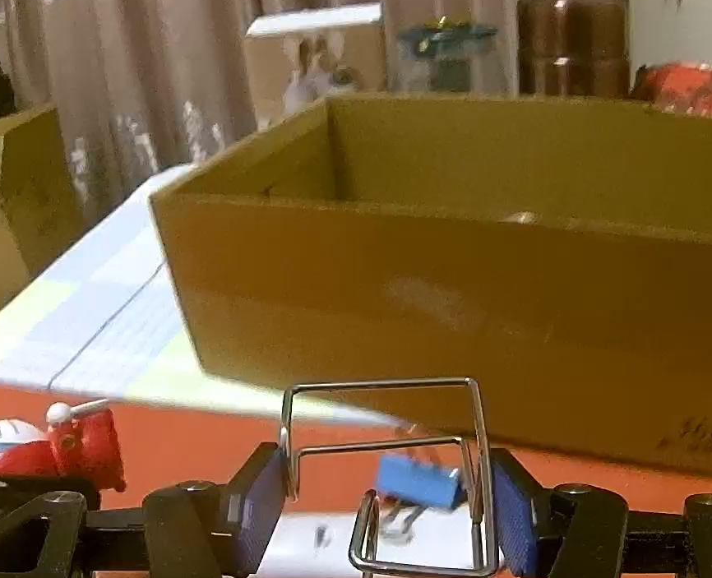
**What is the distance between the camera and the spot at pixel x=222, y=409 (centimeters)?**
37.4

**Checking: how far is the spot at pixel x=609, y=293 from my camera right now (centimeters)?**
24.3

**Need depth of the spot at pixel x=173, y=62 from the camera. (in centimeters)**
157.6

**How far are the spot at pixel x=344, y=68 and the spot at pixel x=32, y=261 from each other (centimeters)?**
87.4

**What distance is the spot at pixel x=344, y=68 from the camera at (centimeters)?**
57.3

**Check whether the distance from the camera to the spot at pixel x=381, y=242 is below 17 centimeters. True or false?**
false

